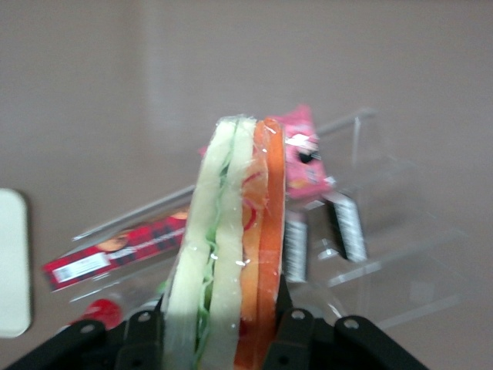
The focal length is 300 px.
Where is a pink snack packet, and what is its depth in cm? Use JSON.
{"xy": [305, 173], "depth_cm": 41.7}
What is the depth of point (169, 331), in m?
0.116
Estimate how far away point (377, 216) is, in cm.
48.3
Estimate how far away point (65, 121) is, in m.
0.494
